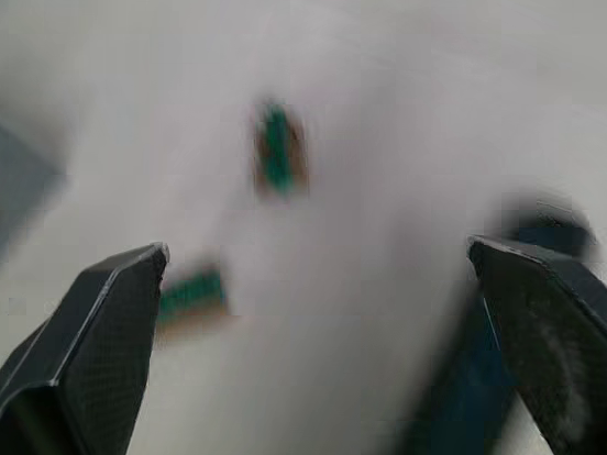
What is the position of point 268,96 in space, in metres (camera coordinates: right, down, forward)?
(-0.018, -0.069, 0.224)

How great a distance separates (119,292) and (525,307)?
0.073 meters

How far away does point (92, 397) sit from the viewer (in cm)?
6.4

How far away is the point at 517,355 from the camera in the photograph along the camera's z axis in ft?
0.274

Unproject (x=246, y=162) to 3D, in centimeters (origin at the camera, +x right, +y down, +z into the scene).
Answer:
(-2.8, -3.2, 21.1)

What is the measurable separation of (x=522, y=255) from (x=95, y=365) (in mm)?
77

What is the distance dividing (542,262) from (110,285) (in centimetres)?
7.5

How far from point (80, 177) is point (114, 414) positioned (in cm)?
18.8

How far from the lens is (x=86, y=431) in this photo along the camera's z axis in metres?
0.061

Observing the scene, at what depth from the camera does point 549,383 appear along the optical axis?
0.240ft

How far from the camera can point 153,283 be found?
3.64 inches

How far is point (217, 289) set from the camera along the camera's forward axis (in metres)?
0.185

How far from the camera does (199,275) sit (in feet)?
0.620

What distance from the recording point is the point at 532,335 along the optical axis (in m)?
0.078

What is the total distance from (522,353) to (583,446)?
18 mm

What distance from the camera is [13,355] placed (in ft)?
0.198

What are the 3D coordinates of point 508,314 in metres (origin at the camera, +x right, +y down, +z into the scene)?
(0.041, 0.018, 0.088)

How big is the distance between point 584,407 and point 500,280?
0.097ft
